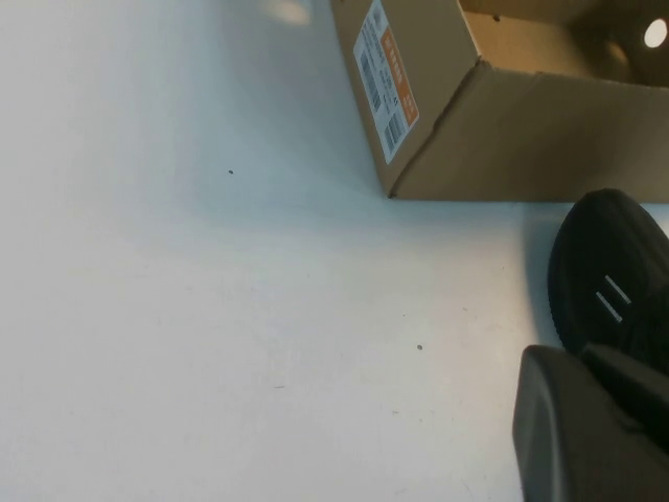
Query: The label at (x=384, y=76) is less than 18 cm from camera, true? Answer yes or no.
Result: no
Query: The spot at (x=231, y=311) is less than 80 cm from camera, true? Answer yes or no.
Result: yes
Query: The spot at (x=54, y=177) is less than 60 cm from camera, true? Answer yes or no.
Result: yes
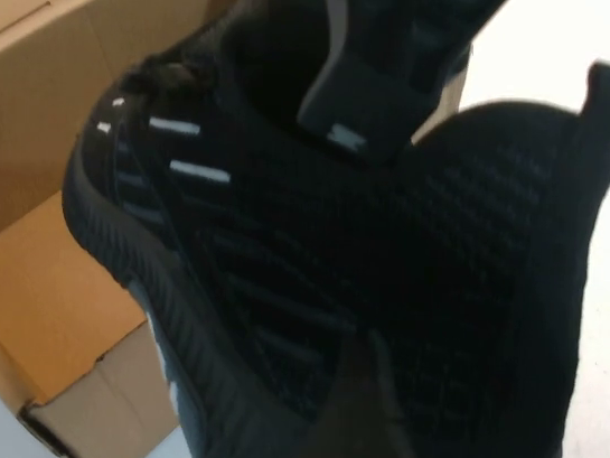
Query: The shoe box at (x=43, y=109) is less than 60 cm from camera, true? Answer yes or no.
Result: yes
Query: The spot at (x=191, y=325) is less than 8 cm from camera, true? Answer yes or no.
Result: no
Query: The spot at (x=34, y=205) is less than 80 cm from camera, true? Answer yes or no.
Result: yes
